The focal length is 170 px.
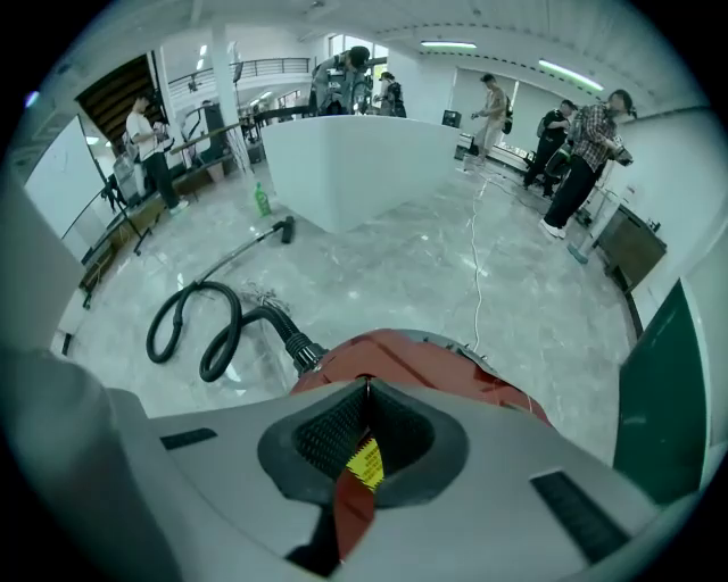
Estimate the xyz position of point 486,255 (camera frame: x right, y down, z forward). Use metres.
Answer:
(0.683, -0.228, 0.869)

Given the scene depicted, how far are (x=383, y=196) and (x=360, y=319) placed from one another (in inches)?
30.66

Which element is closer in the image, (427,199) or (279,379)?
(279,379)

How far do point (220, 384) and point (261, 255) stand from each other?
0.66 m

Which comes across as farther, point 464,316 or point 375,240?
point 375,240

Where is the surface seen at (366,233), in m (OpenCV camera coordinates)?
(-0.008, -0.342, 0.932)

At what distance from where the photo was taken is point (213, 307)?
631 millimetres

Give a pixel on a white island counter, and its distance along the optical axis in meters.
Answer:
[364, 159], 0.694 meters

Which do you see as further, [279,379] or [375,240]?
[375,240]

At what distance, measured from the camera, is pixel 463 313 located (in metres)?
0.65

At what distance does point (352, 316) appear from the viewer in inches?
25.14

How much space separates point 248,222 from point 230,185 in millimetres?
1413

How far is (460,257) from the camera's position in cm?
84.5

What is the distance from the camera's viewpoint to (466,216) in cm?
112.1

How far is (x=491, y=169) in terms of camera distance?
2451 mm

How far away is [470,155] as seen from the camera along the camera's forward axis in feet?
10.40

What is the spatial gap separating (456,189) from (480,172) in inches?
57.31

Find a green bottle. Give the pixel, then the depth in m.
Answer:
(262, 200), 1.001 m

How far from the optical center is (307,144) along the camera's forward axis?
1.940ft
